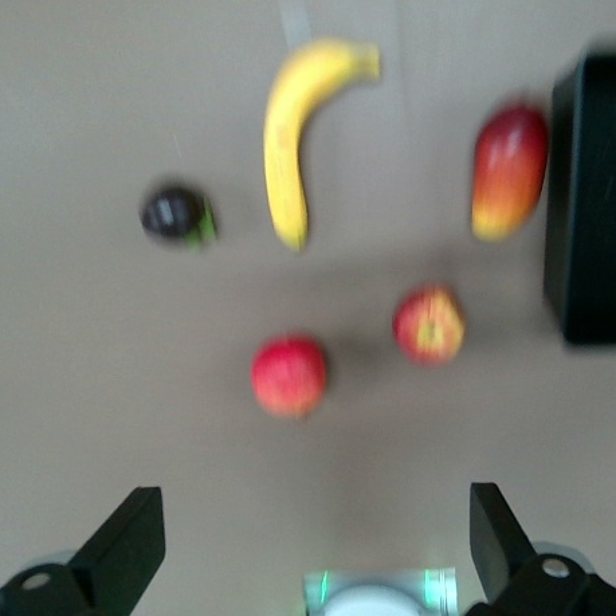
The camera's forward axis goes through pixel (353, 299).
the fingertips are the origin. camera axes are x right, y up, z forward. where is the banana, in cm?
-1.5, 26.8, 29.2
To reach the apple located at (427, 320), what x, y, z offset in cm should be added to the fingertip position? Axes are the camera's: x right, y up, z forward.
8.0, 4.3, 32.3
